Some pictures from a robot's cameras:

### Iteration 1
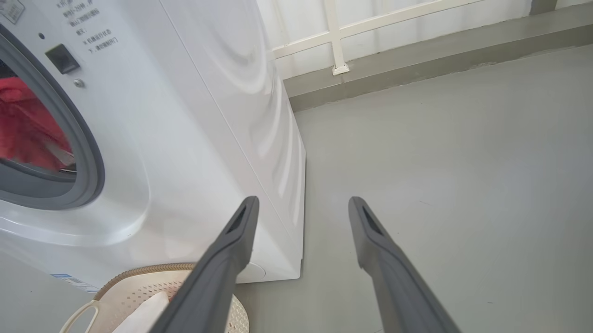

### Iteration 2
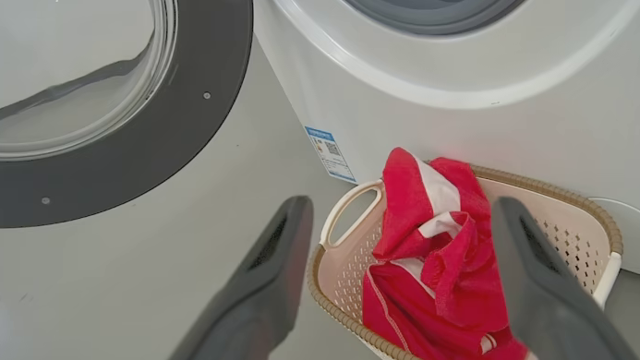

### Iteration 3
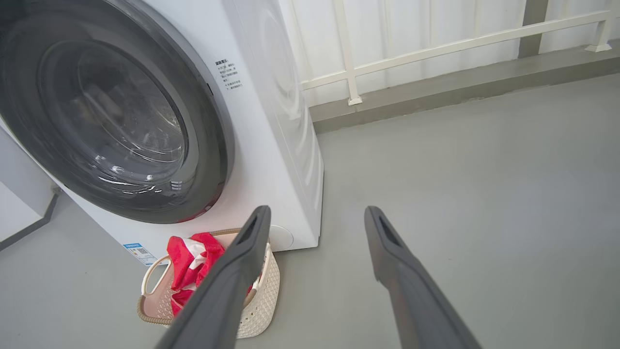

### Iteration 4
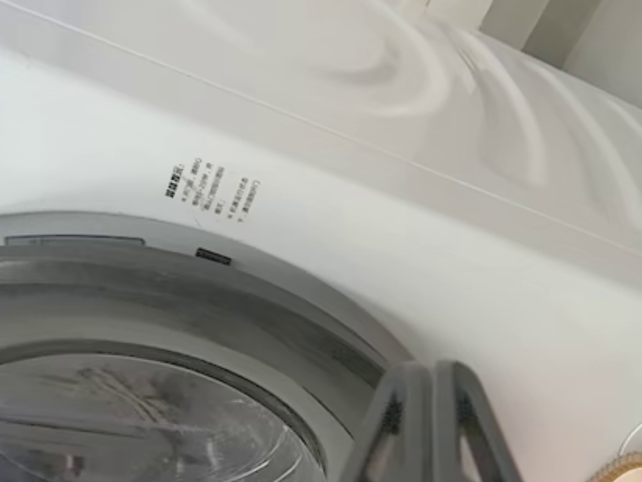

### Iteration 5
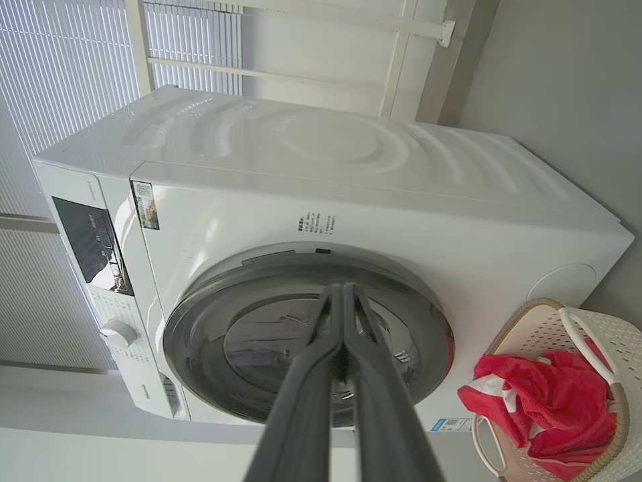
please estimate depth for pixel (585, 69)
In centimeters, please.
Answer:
62.3 cm
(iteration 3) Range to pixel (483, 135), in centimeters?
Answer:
90.3 cm
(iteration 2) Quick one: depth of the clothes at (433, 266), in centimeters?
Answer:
46.3 cm
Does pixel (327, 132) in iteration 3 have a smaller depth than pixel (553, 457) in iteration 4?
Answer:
No
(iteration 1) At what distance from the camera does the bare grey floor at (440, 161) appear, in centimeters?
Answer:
60.8 cm
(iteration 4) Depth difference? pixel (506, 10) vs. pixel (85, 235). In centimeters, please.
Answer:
89.8 cm
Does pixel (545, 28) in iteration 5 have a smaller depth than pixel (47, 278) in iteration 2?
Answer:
Yes
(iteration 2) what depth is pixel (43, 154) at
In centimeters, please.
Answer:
52.6 cm
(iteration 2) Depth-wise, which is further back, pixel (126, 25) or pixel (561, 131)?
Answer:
Pixel (126, 25)
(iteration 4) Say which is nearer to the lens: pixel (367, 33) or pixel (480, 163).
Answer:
Pixel (480, 163)
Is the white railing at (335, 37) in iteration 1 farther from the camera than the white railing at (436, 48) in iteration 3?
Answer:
No
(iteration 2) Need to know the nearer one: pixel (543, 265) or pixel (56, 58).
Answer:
Pixel (543, 265)
